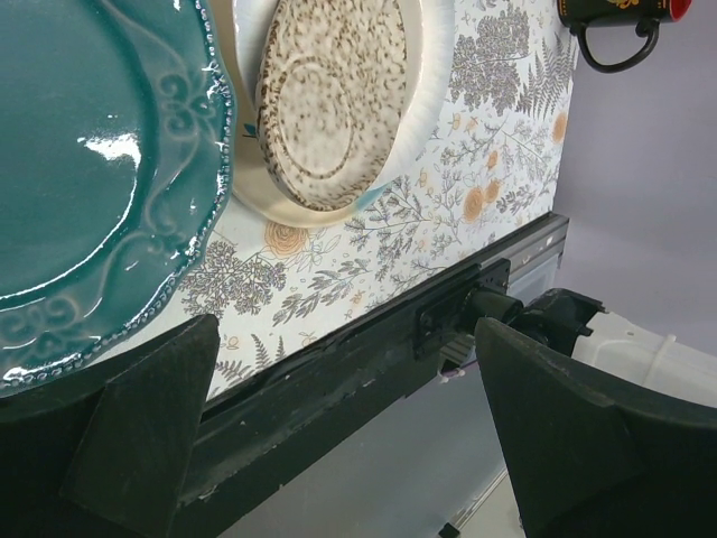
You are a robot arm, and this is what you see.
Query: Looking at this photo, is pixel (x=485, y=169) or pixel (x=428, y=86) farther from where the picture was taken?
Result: Pixel (x=485, y=169).
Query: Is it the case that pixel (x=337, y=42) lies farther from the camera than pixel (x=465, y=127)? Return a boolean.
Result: False
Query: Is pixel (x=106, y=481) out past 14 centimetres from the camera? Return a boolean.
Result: False
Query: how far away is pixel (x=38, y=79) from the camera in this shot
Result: 16.1 centimetres.
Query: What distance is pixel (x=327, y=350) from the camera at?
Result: 40.1 centimetres.
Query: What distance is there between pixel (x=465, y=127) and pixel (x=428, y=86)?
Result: 13.6 centimetres.
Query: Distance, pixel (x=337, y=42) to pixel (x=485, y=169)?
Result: 28.7 centimetres.
